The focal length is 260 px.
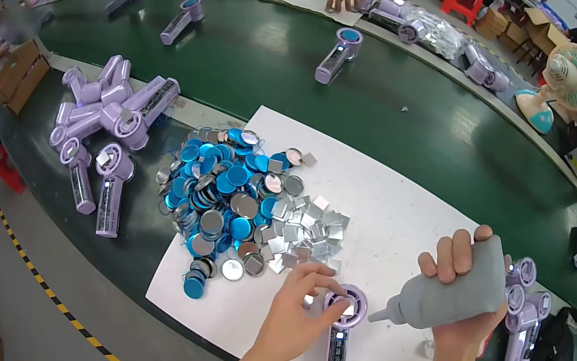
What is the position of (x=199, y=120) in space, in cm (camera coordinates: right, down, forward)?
(-15.9, -10.9, 44.0)

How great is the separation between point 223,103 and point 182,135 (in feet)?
1.755

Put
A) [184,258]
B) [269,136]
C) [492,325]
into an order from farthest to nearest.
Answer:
[269,136] → [184,258] → [492,325]

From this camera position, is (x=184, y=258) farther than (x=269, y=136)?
No

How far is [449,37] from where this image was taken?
1.823ft

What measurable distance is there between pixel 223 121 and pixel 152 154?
14.4 centimetres

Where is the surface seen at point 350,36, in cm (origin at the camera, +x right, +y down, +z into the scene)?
(12.4, -31.1, 48.6)

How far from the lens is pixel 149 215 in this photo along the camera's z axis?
14.98 inches

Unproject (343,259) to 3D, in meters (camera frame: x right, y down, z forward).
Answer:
(0.081, 0.117, 0.369)

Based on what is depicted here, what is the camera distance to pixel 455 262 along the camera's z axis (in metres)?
0.166

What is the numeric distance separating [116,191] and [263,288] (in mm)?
286

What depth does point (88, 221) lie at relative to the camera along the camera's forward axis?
0.383m

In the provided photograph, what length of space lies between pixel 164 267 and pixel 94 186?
0.742ft

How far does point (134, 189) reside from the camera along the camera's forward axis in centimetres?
39.9

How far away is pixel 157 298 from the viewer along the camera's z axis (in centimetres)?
33.3

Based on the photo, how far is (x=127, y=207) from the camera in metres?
0.387

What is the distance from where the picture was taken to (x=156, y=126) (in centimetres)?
43.5

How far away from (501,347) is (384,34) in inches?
30.70

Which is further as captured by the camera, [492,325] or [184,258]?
[184,258]

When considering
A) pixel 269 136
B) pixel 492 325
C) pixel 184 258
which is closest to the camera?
pixel 492 325

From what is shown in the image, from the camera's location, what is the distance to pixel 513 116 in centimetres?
50.6

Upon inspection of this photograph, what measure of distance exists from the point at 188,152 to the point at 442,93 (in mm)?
560
